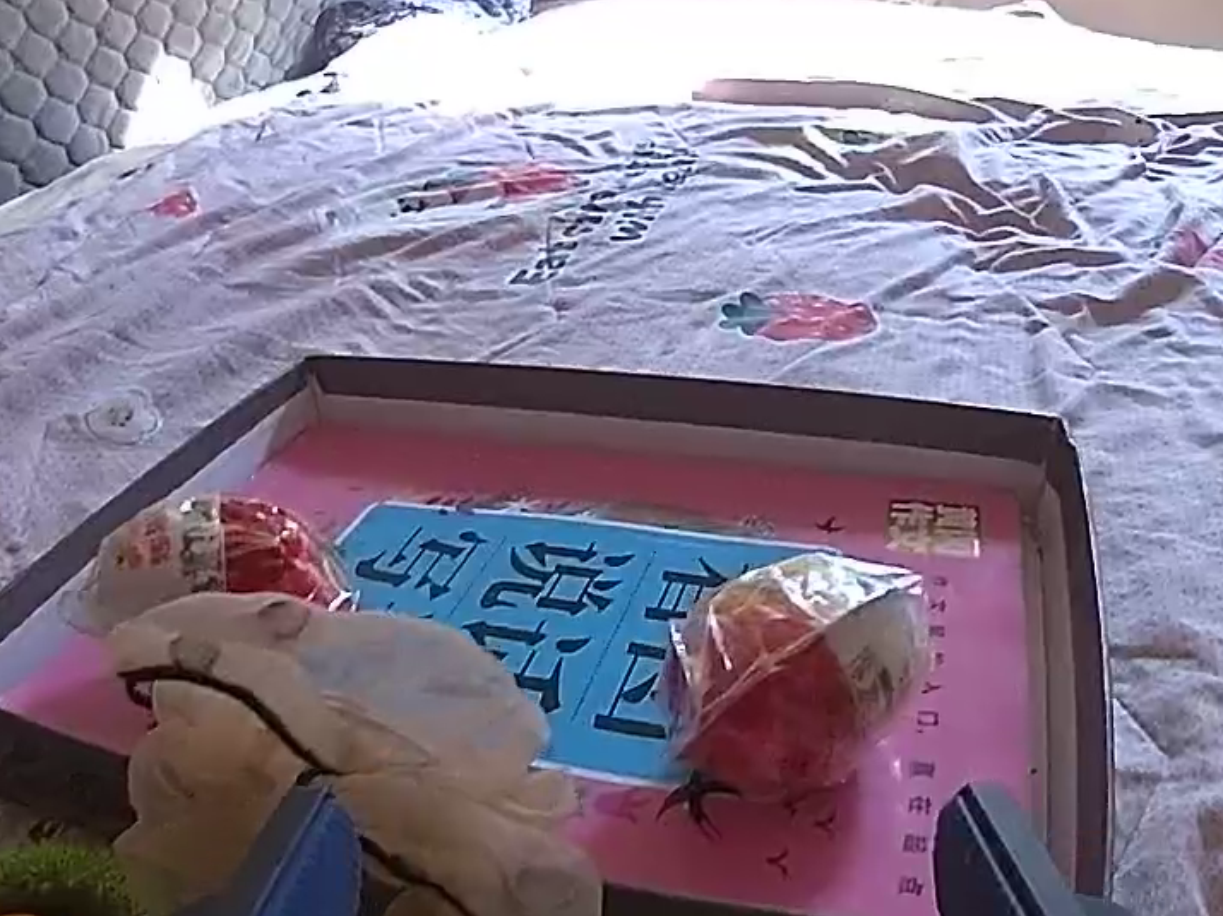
Q: Judging by the image, how wide do you think the plastic bag @ (802, 656) is?
A: Roughly 6 cm.
Q: Tell me which of the box and the plastic bag @ (802, 656) sits nearer to the lens.
A: The box.
Q: Distance, the plastic bag @ (802, 656) to the box @ (754, 911)?
A: Roughly 6 cm.
